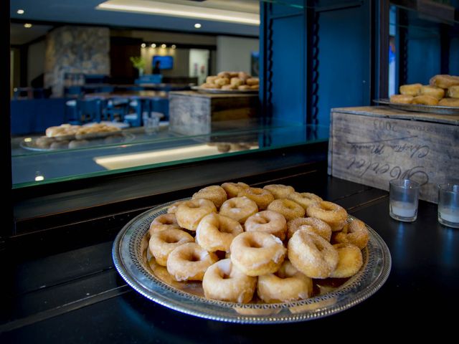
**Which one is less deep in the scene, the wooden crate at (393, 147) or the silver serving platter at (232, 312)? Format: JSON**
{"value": "silver serving platter"}

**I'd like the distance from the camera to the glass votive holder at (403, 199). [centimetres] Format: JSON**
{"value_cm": 117.2}

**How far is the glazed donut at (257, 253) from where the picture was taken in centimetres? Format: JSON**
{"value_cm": 80.2}

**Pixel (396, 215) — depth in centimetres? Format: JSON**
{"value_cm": 119.0}

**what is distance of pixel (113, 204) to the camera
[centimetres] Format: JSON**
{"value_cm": 111.9}

